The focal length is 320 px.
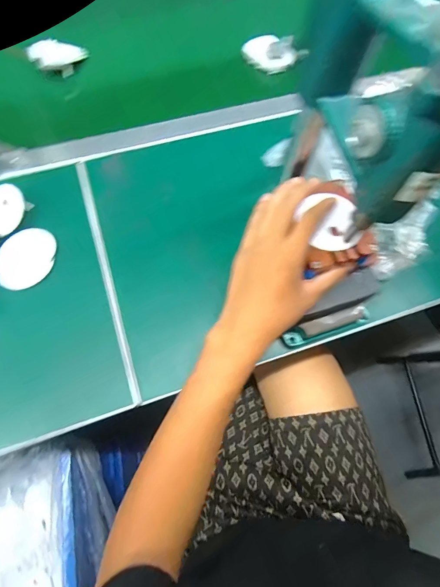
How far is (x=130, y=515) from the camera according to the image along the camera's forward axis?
0.942 feet

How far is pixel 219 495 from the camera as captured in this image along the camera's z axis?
42.1cm

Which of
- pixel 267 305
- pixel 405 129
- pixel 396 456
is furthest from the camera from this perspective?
pixel 396 456

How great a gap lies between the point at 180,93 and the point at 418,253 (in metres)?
0.546

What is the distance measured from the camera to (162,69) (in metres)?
0.642

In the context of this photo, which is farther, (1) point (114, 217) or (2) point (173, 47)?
(2) point (173, 47)

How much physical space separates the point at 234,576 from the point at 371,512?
186mm

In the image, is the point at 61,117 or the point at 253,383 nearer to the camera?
the point at 253,383

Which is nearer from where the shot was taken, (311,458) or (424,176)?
(424,176)

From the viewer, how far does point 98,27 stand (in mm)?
609

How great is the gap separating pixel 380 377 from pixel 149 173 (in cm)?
99.5

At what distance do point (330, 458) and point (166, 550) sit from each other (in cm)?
23.5

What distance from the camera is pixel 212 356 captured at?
301mm

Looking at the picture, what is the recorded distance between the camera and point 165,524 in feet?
0.942

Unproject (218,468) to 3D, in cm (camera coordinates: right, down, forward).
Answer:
(-0.2, 24.3, 44.6)

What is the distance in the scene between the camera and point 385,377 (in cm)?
106.0

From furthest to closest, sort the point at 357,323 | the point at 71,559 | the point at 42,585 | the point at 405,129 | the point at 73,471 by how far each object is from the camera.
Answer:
the point at 42,585, the point at 73,471, the point at 71,559, the point at 357,323, the point at 405,129

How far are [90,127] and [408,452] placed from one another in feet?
4.105

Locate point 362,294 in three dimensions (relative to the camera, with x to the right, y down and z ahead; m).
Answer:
(0.148, 0.001, 0.336)

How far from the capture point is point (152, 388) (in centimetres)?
36.1

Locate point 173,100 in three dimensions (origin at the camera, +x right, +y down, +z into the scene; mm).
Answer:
(-96, -396, 662)

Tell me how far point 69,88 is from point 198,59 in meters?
0.259

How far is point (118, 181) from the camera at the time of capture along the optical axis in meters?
0.419
